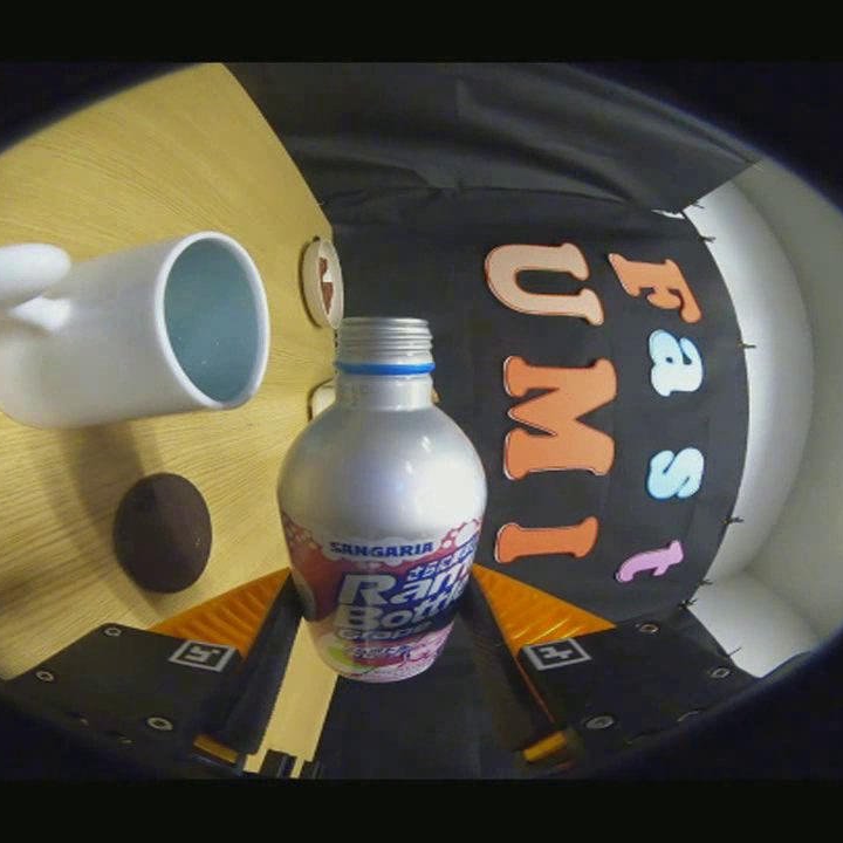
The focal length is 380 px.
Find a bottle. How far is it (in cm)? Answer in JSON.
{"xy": [384, 475], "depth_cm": 9.7}
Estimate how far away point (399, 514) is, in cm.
9.6
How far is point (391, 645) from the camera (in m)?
0.117
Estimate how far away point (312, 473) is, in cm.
10.2
